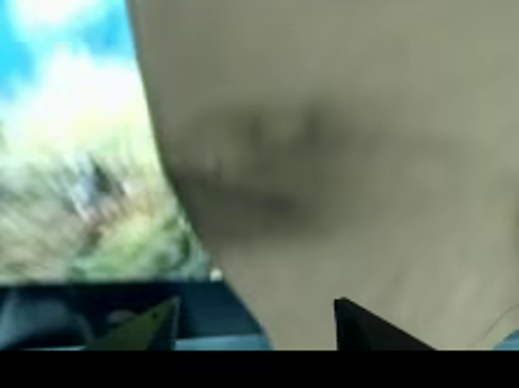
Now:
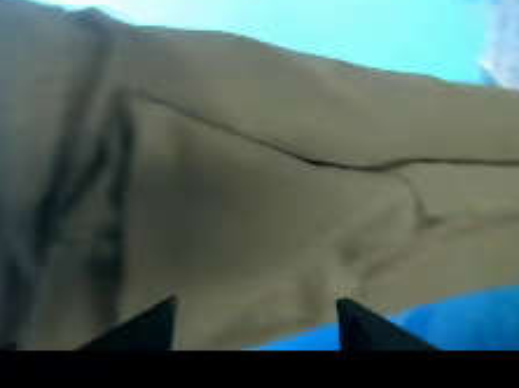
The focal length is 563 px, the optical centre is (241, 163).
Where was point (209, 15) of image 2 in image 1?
out of view
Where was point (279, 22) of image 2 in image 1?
out of view
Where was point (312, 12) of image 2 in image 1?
out of view
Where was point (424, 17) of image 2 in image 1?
out of view
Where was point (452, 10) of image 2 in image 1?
out of view
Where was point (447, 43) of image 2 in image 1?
out of view
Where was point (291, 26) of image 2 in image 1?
out of view
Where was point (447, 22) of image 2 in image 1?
out of view
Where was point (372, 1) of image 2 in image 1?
out of view
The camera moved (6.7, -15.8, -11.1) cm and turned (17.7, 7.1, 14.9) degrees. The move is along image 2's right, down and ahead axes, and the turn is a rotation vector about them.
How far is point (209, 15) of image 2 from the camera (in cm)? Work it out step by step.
Same point in image 1: out of view, so can't triangulate
Depth by eye: about 28.2 cm
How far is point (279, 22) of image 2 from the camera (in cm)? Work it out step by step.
Same point in image 1: out of view, so can't triangulate
Depth by eye: about 30.7 cm
